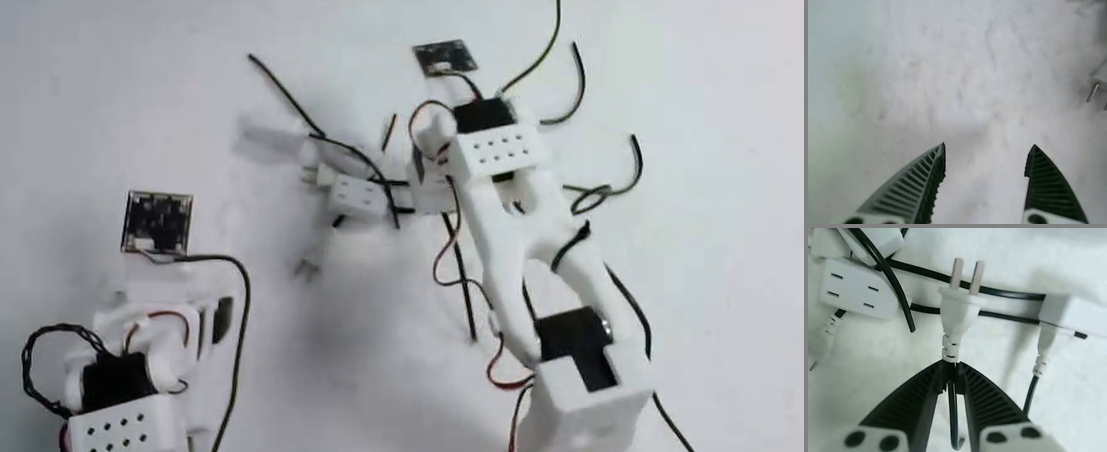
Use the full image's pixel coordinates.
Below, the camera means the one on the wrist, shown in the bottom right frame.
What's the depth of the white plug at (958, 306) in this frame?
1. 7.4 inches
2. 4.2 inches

2.

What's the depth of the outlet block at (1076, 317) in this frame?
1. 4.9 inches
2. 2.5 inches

1.

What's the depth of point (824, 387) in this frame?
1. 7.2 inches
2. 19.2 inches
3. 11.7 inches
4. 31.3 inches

1.

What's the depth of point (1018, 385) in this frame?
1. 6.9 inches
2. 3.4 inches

1.

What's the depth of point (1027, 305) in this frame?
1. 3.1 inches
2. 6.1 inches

2.

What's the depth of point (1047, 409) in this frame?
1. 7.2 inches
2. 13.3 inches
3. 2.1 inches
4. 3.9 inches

1.

